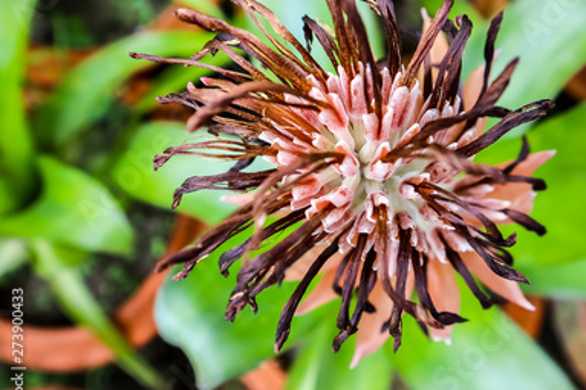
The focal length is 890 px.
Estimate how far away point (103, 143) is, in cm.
54.2
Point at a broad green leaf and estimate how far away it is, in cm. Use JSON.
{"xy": [556, 32], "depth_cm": 39.8}
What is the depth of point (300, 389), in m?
0.448
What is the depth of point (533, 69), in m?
0.397
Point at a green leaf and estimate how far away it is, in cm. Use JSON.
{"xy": [106, 80], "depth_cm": 47.2}
